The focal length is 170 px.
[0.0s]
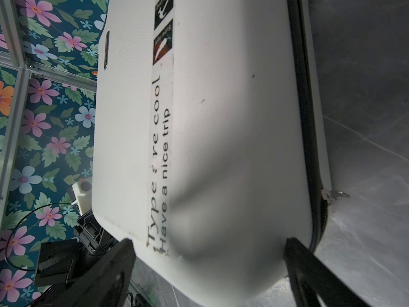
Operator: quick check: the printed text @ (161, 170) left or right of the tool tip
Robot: left
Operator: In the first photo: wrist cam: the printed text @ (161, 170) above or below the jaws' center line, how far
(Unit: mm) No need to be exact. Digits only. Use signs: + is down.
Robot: -25
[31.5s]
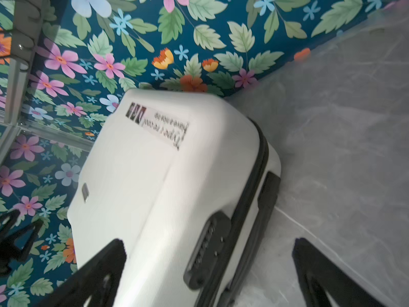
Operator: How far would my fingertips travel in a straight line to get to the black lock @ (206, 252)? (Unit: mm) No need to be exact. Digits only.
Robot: 102
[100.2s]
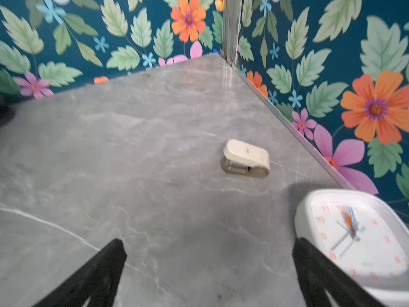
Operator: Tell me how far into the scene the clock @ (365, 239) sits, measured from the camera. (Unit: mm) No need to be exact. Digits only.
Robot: 169
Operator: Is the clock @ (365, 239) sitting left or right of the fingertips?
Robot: right
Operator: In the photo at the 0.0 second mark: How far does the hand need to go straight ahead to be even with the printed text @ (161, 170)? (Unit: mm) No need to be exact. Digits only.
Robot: 32
